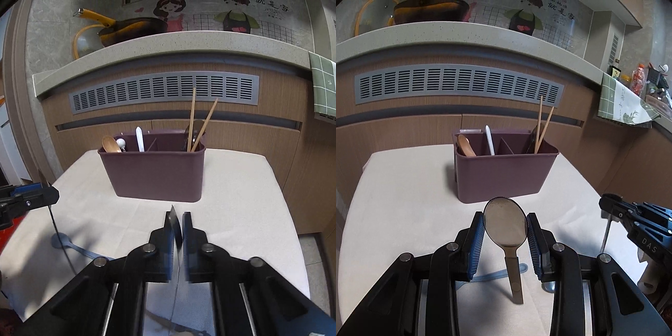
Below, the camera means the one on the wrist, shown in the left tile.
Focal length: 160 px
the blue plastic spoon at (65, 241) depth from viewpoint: 22 centimeters.
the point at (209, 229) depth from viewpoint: 23 centimeters.
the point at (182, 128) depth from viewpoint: 43 centimeters.
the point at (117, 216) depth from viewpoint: 27 centimeters.
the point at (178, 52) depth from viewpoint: 31 centimeters.
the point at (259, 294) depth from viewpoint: 4 centimeters.
